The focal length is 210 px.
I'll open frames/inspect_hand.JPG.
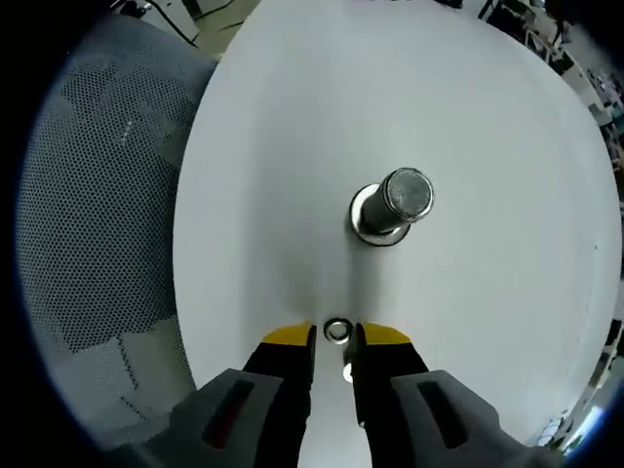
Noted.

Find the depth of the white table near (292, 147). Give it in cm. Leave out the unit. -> 13.3
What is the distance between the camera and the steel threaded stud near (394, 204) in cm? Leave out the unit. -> 6.2
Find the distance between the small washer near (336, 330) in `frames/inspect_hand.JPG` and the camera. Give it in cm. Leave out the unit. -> 12.3
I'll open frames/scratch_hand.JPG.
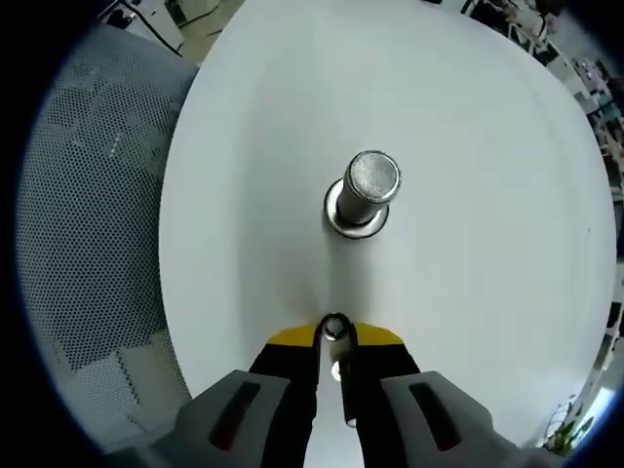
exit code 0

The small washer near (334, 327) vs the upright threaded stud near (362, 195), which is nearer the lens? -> upright threaded stud
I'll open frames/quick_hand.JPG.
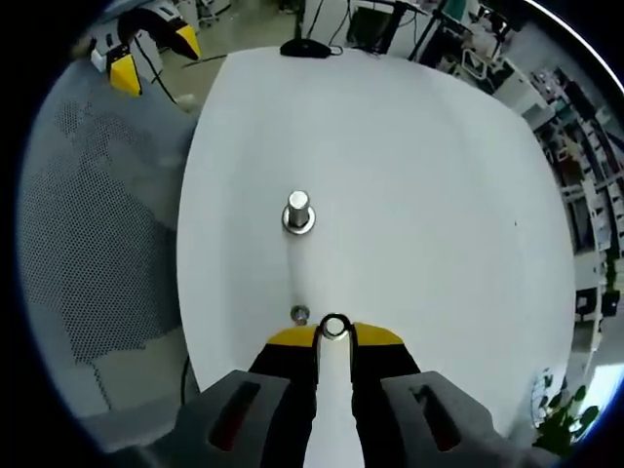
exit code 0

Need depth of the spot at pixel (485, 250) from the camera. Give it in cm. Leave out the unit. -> 26.5
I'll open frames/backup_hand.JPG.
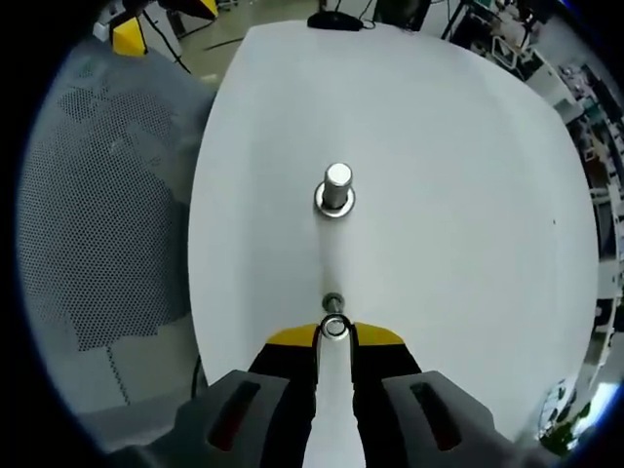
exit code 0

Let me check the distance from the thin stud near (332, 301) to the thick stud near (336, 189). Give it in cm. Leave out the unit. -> 9.9
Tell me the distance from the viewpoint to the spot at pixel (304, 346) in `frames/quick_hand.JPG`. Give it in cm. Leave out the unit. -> 7.8
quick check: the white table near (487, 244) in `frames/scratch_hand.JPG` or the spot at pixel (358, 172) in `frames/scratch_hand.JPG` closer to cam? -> spot at pixel (358, 172) in `frames/scratch_hand.JPG`
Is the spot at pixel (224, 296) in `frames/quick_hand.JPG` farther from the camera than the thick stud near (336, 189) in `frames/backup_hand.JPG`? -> Yes.
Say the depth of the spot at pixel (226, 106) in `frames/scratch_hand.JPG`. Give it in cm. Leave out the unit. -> 13.6
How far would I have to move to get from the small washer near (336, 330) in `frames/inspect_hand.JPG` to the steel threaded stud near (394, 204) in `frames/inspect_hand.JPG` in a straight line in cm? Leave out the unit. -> 9.4
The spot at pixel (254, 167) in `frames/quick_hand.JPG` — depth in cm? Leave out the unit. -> 24.1
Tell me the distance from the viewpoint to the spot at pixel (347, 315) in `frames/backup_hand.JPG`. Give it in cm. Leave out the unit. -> 17.9
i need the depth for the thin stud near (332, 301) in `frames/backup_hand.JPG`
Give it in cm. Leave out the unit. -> 17.8
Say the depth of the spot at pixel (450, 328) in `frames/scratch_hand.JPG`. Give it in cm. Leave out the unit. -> 12.1
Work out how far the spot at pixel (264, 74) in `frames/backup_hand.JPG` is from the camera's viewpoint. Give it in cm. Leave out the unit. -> 22.3
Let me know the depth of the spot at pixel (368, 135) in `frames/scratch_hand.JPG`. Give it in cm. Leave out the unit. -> 13.2
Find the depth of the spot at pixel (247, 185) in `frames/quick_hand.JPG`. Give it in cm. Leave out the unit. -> 23.4
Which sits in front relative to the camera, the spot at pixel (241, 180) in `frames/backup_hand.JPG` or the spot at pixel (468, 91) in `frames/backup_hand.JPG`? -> spot at pixel (241, 180) in `frames/backup_hand.JPG`
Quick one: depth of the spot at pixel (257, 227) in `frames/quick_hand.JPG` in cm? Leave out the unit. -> 22.4
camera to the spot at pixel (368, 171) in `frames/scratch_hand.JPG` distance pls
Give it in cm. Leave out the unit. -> 6.1
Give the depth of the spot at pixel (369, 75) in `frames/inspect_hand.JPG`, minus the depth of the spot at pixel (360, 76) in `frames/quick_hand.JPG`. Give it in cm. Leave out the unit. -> -18.7
